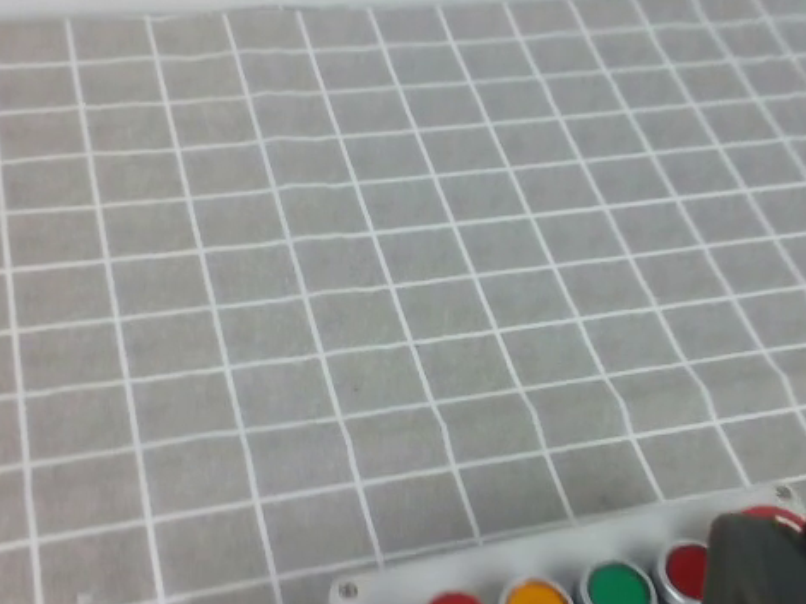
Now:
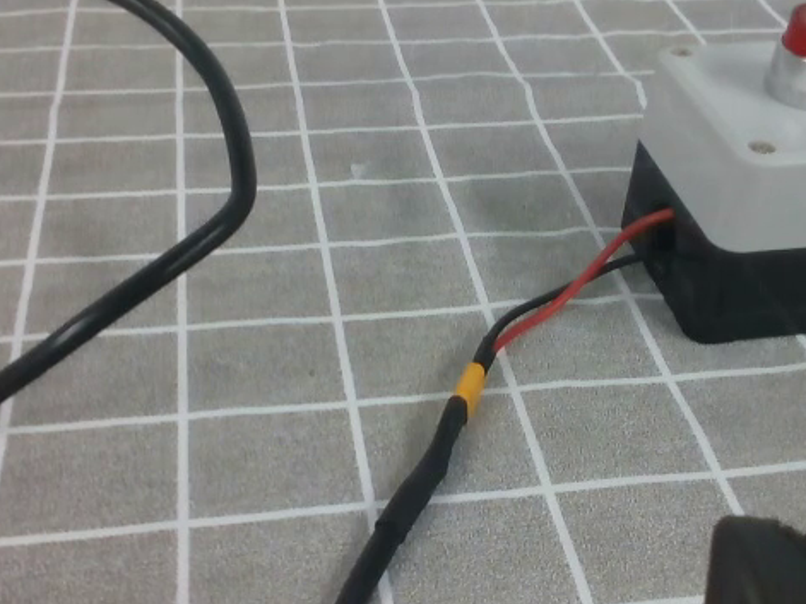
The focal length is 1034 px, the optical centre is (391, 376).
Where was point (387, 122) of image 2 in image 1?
[115, 517]
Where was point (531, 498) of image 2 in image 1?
out of view
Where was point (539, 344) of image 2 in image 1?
out of view
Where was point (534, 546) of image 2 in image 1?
out of view
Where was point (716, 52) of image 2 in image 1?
[381, 585]
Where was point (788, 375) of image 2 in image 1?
out of view
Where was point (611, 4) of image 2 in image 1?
[337, 304]
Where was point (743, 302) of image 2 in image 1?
out of view
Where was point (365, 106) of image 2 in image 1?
[94, 493]
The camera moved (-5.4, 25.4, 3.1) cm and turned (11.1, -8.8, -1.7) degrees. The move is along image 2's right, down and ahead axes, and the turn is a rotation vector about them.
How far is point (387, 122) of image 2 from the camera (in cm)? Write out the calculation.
Same point in image 1: (115, 517)
Lens distortion: small
Without the rotation = (115, 517) rotated by (-11.1, 8.8, 1.7) degrees = (264, 716)
Disparity in y = 716 − 122 = 594 px
Pixels from centre = 716 − 376 = 340 px
Depth = (focal length × move down − pixels from centre × move ahead) ÷ disparity = (1034 × 25.4 − 340 × 3.1) ÷ 594 = (26263.6 − 1054) ÷ 594 = 25209.6 ÷ 594 = 42.4 cm
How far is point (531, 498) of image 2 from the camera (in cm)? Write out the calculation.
Same point in image 1: out of view, so can't triangulate
Estimated depth ≈ 28.0 cm
